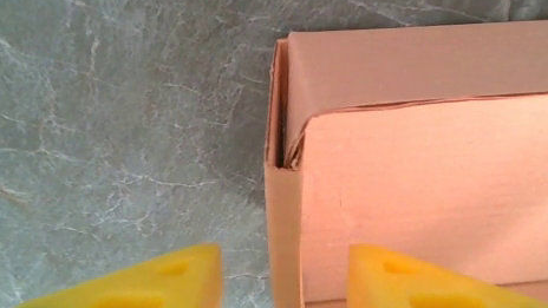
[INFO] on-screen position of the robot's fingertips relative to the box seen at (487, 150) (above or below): below
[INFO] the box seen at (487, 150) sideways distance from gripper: right: 2.1 inches
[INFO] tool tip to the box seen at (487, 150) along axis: 1.4 inches
